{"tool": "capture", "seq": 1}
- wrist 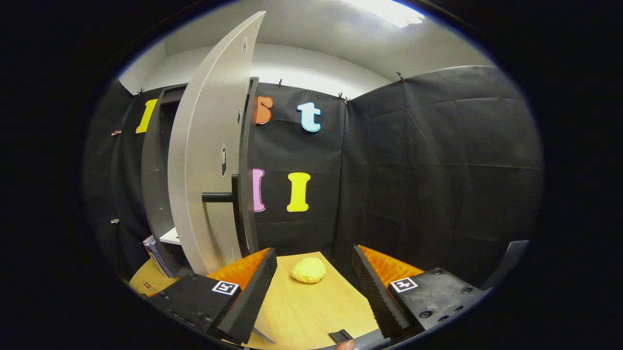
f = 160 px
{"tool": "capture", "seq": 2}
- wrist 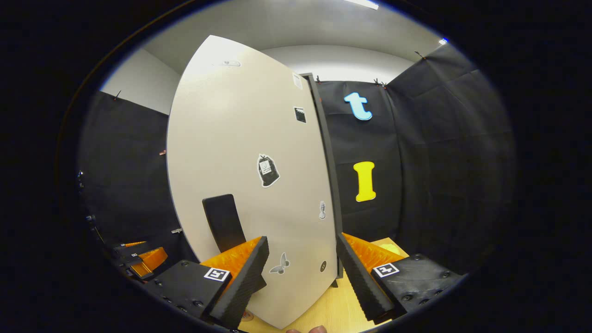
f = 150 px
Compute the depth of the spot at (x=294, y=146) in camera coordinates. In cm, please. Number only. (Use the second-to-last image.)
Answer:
102.0
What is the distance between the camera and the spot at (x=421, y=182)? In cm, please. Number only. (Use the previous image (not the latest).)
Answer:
59.5
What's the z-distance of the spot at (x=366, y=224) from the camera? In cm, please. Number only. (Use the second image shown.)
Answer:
95.1
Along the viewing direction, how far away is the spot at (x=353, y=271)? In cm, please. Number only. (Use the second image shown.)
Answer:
7.9
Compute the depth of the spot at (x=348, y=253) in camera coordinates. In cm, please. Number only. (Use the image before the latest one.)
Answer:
100.8
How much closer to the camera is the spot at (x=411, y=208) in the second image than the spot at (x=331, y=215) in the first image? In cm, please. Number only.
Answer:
35.1
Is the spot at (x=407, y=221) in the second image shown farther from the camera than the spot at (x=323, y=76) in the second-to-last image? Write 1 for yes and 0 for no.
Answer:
0
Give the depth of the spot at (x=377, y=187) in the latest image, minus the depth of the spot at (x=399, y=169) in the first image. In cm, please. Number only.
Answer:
22.2
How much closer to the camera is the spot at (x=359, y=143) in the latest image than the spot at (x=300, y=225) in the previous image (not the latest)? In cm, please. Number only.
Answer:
14.3
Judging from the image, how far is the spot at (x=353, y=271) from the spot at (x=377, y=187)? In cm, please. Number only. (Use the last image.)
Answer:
100.6
